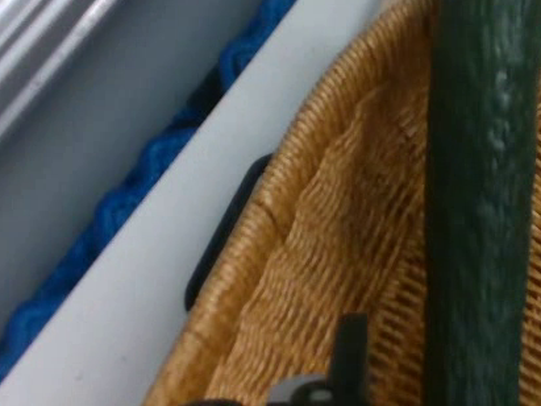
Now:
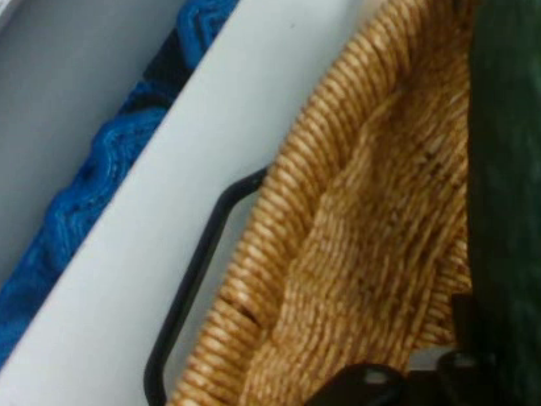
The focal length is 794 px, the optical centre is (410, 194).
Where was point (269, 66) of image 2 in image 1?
[291, 81]
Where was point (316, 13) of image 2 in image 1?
[330, 44]
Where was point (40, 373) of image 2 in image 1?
[102, 295]
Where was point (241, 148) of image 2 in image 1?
[266, 139]
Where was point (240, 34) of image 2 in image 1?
[271, 57]
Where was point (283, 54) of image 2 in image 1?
[303, 73]
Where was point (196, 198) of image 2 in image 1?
[229, 174]
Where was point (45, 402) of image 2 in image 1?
[104, 316]
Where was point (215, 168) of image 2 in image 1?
[245, 153]
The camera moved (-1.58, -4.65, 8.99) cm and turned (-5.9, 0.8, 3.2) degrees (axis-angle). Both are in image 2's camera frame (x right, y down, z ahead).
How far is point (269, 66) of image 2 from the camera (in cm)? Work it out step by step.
In image 1: (291, 81)
Lens distortion: small
Corrected for the turn = (291, 81) rotated by (5.9, -0.8, -3.2) degrees = (269, 3)
Disparity in y = 3 − 66 = -63 px
Pixels from centre = 3 − 194 = -191 px
Depth = (focal length × move down − pixels from centre × move ahead) / disparity = (794 × (-4.65) − (-191) × 8.99) / (-63) = (-3692.1 − (-1717.09)) / (-63) = -1975.01 / (-63) = 31.3 cm
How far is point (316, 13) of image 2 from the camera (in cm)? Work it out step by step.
In image 1: (330, 44)
Lens distortion: small
Corrected for the turn = (330, 44) rotated by (5.9, -0.8, -3.2) degrees = (306, -38)
Disparity in y = -38 − 13 = -51 px
Pixels from centre = -38 − 194 = -232 px
Depth = (focal length × move down − pixels from centre × move ahead) / disparity = (794 × (-4.65) − (-232) × 8.99) / (-51) = (-3692.1 − (-2085.68)) / (-51) = -1606.42 / (-51) = 31.5 cm
